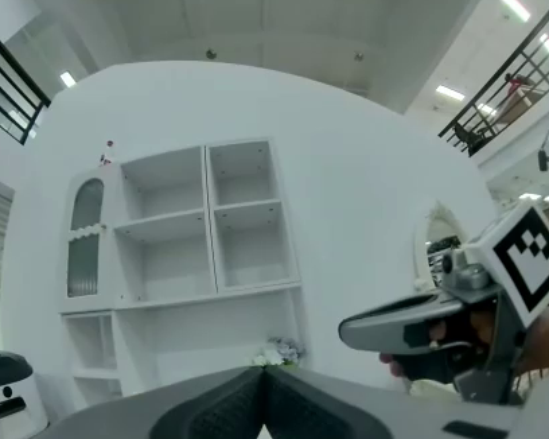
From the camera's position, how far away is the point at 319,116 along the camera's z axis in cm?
132.1

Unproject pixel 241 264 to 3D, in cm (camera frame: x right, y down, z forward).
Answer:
(-15.1, 20.4, 89.6)

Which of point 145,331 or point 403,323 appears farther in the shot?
point 145,331

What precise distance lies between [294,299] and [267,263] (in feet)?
0.689

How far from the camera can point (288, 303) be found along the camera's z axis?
2.794 ft

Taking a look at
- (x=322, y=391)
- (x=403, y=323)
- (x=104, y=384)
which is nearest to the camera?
(x=322, y=391)

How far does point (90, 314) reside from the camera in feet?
1.780

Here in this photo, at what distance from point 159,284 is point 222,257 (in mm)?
359

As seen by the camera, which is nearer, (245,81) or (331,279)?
(331,279)

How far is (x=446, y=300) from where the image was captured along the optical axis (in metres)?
0.125

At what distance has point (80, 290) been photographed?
0.565 meters

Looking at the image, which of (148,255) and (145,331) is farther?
(148,255)

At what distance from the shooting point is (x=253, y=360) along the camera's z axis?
1.972 ft

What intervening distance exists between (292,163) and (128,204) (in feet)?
2.843

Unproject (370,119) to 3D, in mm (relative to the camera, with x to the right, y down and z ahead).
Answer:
(687, -741, 1380)

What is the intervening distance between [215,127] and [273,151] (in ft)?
1.835

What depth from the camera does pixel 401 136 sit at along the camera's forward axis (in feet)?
4.431

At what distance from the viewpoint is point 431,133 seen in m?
1.431

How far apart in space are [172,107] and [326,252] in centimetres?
138.0

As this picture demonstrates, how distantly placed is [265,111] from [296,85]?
0.411m

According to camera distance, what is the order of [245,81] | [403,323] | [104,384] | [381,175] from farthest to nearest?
[245,81] > [381,175] > [104,384] > [403,323]

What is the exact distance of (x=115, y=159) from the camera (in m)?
1.064

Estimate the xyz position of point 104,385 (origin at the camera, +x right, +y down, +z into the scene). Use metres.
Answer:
(-0.788, 0.724, 0.540)
